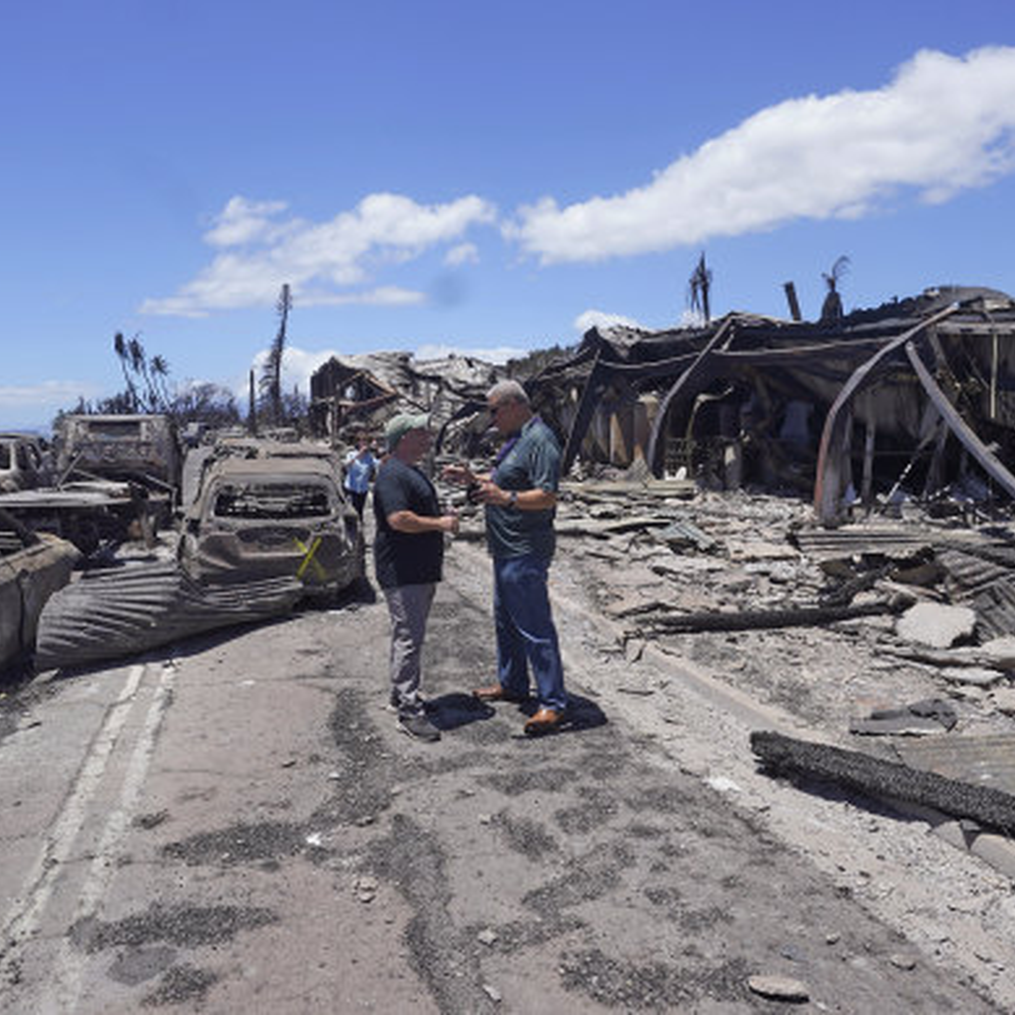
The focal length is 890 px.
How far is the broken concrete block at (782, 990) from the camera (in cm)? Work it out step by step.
Edge pixels: (747, 985), (809, 992)
Actual span ~ 20.2 cm
Span in the image = sqrt((809 - 747)**2 + (992 - 985)**2) = 62 px
Distance from the camera = focal length * actual span / span in the image = 890 * 20.2 / 62 = 290.0 cm
